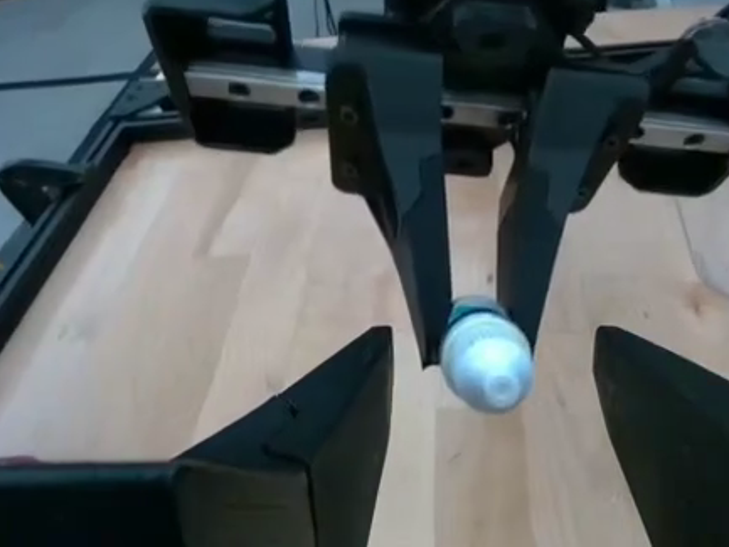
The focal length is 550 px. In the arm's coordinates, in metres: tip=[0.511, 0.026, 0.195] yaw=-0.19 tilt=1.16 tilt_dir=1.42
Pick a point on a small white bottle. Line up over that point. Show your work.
Small white bottle: at (489, 362)
Where the gripper would land: (492, 345)
Error right in the picture ≈ -0.001 m
Error up in the picture ≈ -0.007 m
Picture right, in the arm's axes = (cos(yaw), sin(yaw)) = (cos(-0.19), sin(-0.19)) = (0.982, -0.189)
Picture up, in the arm's axes = (-sin(yaw), cos(yaw)) = (0.189, 0.982)
Move = error right × picture right + error up × picture up = -0.001 × (0.982, -0.189) + (-0.007) × (0.189, 0.982) = (-0.002, -0.007) m
Goal = tip + move = (0.511, 0.026) + (-0.002, -0.007) = (0.509, 0.019) m
Distance to move = √((-0.002)² + (-0.007)²) = 0.007 m
Lined up before the move (within 0.02 m)? 0.007 < 0.02, so yes
